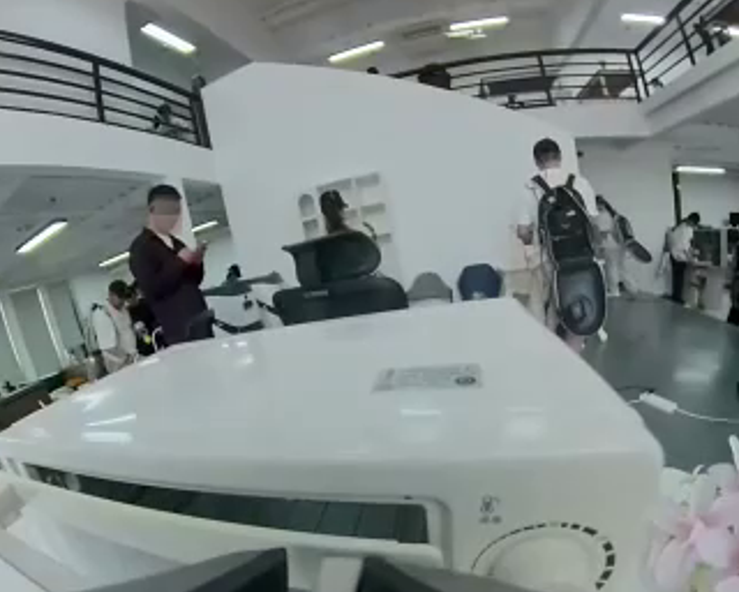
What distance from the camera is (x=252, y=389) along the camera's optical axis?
14.9cm

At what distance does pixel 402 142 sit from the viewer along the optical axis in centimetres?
385.1

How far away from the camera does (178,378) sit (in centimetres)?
19.0

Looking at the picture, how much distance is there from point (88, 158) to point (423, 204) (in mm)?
3336

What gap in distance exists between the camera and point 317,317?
3.821ft

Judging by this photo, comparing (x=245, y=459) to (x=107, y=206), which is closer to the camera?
(x=245, y=459)

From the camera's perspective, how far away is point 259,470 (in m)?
0.101

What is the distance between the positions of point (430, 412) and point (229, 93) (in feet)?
16.834

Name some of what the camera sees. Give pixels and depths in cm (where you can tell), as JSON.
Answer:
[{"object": "control dial", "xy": [550, 556], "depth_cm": 9.3}, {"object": "ajar door", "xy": [160, 542]}]

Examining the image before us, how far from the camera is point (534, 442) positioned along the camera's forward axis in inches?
4.04

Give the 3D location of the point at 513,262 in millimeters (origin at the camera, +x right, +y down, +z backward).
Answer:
(1594, -404, -3854)

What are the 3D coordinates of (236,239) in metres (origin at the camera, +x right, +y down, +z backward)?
(-1.673, -0.770, -4.324)

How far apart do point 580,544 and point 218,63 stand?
7.986 meters

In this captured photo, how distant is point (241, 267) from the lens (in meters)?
4.344

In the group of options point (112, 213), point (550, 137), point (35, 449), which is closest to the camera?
point (35, 449)

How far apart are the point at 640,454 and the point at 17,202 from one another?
4.736 metres

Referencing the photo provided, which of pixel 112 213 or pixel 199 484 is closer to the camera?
pixel 199 484

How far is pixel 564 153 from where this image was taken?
366.3cm
